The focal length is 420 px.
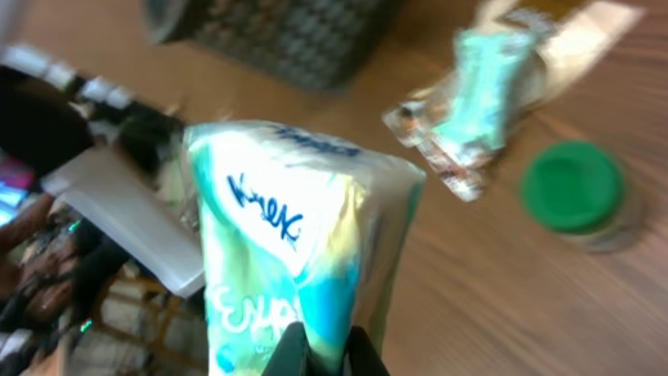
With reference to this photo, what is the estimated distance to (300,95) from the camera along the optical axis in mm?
772

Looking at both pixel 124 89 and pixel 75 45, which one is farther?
pixel 124 89

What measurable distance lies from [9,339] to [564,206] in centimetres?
179.8

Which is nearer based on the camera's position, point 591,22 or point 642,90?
point 642,90

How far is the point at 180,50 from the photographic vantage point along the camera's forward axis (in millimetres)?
878

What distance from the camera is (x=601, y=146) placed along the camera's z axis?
1.171 feet

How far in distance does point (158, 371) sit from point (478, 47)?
2.80m

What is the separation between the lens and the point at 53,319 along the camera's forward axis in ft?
5.11

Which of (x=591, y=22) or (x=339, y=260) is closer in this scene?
(x=339, y=260)

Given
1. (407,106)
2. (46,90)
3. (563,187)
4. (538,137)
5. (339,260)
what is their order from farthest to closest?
(407,106)
(538,137)
(46,90)
(563,187)
(339,260)

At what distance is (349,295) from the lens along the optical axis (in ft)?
0.28

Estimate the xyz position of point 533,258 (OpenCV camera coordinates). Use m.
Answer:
(0.180, 0.063, 0.370)

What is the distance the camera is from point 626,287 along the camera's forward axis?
31.2cm

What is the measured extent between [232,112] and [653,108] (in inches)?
32.74

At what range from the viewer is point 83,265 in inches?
67.81

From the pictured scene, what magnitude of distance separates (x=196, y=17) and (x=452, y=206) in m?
0.36

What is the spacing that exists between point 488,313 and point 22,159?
427mm

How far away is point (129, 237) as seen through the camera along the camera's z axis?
1.413 ft

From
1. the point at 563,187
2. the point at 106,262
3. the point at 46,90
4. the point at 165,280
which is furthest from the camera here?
the point at 106,262

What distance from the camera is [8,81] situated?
1.060 ft

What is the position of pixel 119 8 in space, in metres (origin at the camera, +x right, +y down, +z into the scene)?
(-0.401, -0.335, 0.783)

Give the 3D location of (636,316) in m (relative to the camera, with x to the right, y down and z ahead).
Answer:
(0.224, 0.095, 0.302)

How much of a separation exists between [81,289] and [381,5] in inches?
66.06
